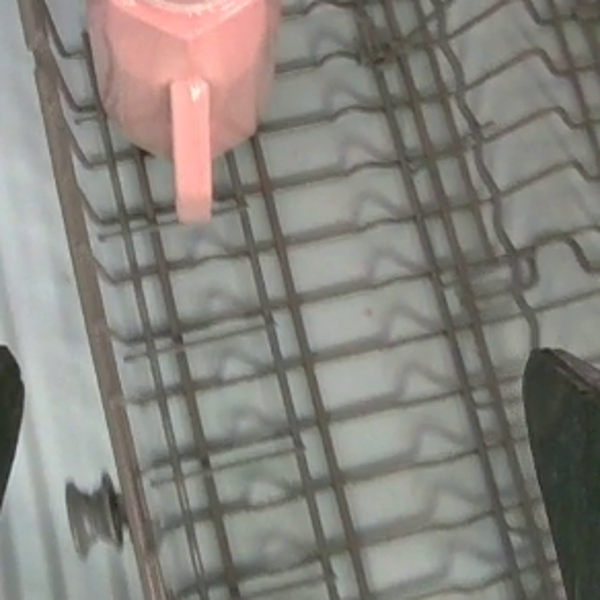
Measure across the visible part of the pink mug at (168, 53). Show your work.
True size ≈ 7.2 cm
Endpoints: (92, 45), (274, 65)
Apparent size = √((274 - 92)² + (65 - 45)²) = 183 px
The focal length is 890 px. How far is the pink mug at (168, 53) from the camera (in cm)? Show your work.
Depth = focal length · true size / apparent size = 890 · 7.2 / 183 = 35.0 cm
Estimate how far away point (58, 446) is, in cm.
40.3
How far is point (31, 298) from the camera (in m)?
0.41
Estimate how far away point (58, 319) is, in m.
0.41
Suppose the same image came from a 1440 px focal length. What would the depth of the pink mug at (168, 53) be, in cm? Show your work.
Depth = focal length · true size / apparent size = 1440 · 7.2 / 183 = 56.7 cm
